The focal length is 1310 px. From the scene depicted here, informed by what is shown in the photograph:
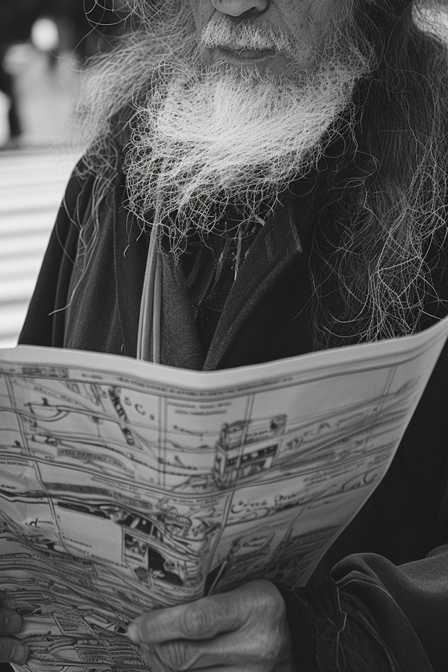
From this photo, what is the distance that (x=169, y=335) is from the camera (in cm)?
161

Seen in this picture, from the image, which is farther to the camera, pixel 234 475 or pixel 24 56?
pixel 24 56

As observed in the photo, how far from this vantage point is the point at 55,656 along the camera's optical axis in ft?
4.93

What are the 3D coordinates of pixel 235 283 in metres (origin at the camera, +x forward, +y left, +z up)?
(1.58, -0.01, 0.06)

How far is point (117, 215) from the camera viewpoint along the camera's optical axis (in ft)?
5.82

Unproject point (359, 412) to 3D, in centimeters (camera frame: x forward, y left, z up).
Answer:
(122, -12, -7)

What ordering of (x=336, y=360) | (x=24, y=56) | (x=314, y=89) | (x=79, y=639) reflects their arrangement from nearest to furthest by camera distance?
1. (x=336, y=360)
2. (x=79, y=639)
3. (x=314, y=89)
4. (x=24, y=56)

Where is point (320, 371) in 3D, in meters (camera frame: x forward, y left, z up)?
(1.15, -0.08, -0.03)

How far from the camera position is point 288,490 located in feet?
4.01

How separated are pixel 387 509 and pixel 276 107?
55cm

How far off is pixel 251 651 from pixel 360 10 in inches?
36.0

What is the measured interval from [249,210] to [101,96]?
1.52 ft

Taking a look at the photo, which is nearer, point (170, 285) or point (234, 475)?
point (234, 475)

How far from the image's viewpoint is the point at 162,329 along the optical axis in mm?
1621

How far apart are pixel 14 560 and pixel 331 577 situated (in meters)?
0.33

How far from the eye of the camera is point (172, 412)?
1118 millimetres

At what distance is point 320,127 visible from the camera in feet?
5.51

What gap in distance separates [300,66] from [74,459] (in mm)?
755

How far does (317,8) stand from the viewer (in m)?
1.74

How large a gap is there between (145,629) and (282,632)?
13 centimetres

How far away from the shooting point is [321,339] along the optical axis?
157 cm

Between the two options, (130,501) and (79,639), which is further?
(79,639)

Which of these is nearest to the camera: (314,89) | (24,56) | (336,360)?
(336,360)
